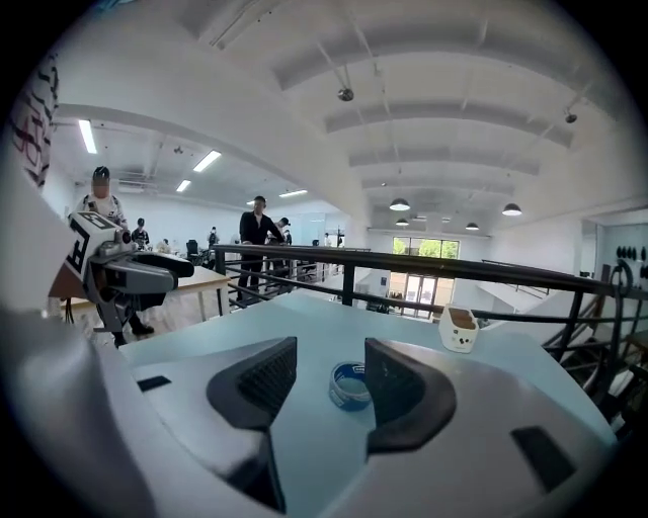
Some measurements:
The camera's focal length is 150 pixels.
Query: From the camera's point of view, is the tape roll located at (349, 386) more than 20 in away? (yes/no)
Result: No.
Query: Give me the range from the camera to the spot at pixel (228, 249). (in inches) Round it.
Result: About 51 in.
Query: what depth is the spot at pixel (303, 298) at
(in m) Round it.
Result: About 0.79 m.
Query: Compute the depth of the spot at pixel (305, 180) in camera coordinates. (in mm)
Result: About 2774 mm.
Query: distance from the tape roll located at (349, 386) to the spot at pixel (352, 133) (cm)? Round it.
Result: About 443 cm.
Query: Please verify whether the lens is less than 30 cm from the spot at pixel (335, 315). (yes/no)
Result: No.
